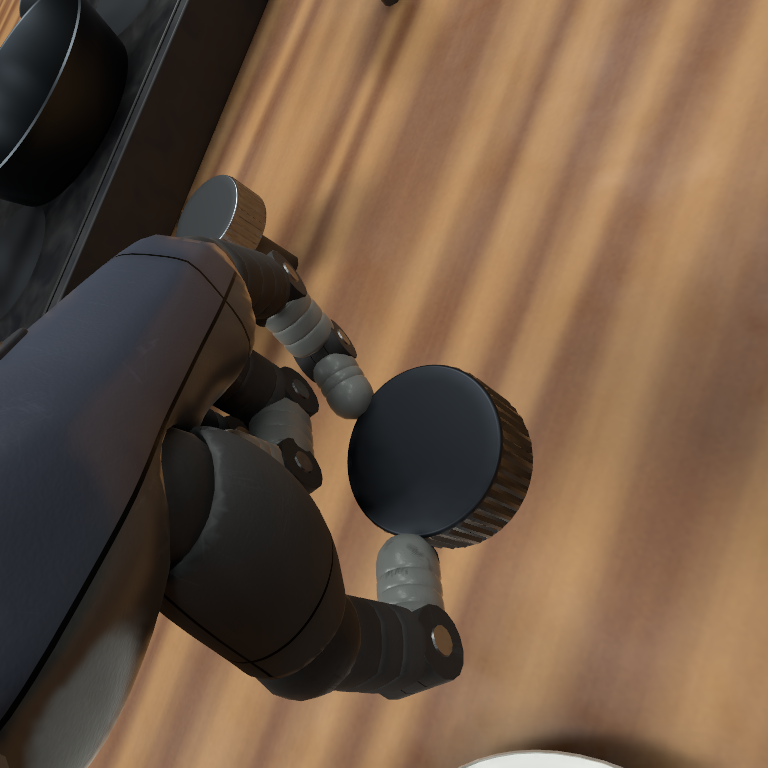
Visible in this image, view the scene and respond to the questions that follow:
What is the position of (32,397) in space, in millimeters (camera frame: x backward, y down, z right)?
(-84, 2, -45)

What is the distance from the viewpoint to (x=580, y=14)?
1.116ft

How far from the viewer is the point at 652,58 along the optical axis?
30.6 centimetres

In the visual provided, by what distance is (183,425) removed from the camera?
105 millimetres

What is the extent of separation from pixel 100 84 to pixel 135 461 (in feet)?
1.61

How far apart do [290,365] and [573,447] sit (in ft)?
0.60

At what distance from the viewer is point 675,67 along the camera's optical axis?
0.30m

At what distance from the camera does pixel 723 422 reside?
24.1 centimetres

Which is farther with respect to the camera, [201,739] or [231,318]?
[201,739]

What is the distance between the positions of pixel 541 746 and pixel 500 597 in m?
0.06

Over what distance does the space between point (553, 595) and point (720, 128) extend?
0.20m

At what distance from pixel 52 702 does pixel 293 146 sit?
43.7 cm

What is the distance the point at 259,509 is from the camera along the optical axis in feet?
0.33

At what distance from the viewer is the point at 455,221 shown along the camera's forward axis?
348mm

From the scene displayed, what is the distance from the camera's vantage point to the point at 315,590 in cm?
11.0

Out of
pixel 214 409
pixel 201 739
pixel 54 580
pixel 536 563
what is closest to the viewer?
pixel 54 580

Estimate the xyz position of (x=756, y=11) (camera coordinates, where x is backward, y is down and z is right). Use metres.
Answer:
(-0.283, -0.160, 0.160)

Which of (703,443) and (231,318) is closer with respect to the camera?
(231,318)

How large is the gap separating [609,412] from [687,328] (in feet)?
0.14

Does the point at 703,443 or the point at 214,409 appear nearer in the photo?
the point at 703,443

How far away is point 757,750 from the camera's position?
0.677 feet

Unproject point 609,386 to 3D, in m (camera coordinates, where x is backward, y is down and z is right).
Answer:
(-0.271, 0.001, 0.093)

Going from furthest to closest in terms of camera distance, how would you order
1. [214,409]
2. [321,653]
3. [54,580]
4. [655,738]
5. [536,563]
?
1. [214,409]
2. [536,563]
3. [655,738]
4. [321,653]
5. [54,580]
